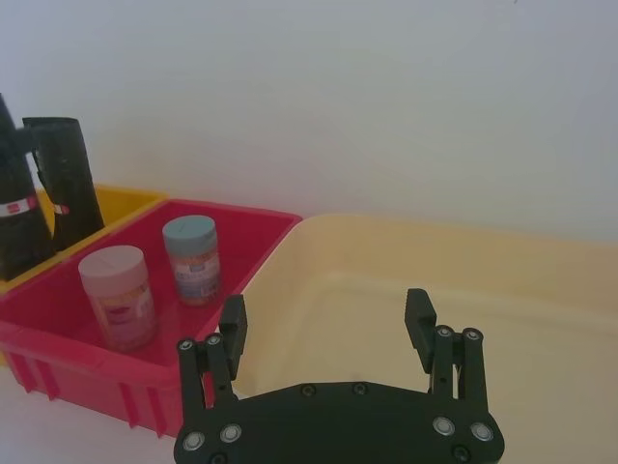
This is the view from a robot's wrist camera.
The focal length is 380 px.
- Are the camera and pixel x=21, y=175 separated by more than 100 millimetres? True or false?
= True
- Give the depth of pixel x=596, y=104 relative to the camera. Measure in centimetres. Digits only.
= 32.2
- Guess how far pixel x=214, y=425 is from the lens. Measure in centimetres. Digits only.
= 10.6
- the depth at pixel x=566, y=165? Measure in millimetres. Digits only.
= 351
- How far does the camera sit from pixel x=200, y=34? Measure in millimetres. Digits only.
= 396
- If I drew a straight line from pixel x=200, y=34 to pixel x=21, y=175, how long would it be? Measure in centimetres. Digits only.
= 22.3
